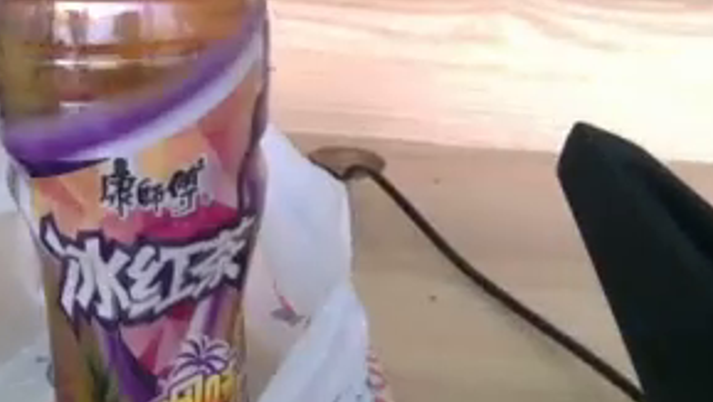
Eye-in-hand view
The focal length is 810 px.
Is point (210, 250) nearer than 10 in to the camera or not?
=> Yep
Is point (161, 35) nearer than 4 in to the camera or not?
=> Nope
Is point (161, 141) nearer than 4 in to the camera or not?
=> Nope
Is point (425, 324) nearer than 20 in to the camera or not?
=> Yep
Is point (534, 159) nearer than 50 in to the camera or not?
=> Yep
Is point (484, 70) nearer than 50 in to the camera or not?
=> Yep
